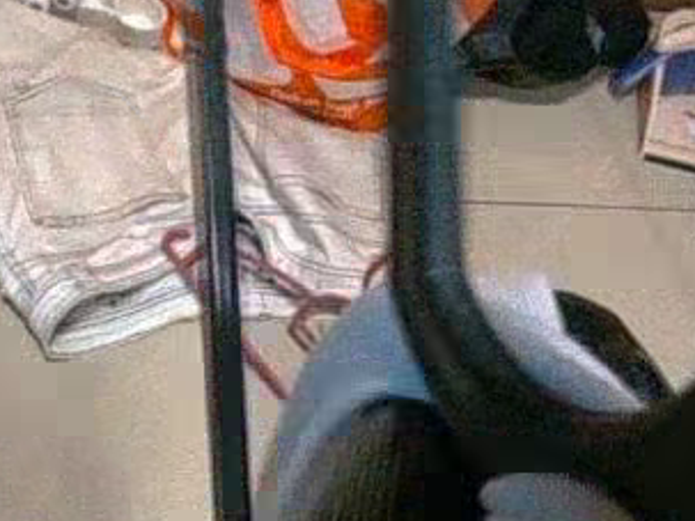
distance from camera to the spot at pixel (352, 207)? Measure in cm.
95.5 cm from the camera.
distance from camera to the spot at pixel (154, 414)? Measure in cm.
84.7 cm from the camera.
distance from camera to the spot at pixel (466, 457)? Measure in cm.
6.8 cm from the camera.
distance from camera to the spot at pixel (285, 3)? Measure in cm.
89.4 cm from the camera.
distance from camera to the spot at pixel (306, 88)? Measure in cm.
96.0 cm from the camera.
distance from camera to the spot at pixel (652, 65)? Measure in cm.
117.6 cm from the camera.
